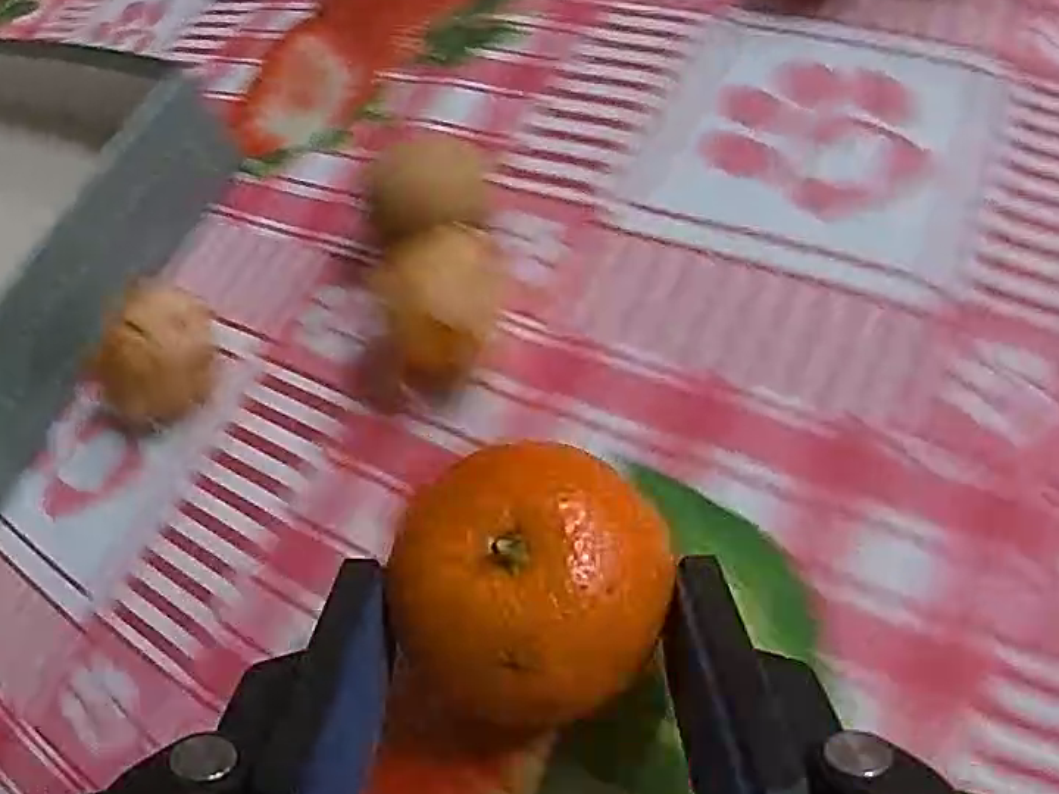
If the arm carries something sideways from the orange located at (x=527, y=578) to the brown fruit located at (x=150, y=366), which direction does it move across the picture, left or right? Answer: left
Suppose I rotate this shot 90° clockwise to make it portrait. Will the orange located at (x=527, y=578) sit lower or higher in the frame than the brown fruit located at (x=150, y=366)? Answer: lower
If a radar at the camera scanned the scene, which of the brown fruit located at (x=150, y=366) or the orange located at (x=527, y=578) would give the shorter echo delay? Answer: the orange
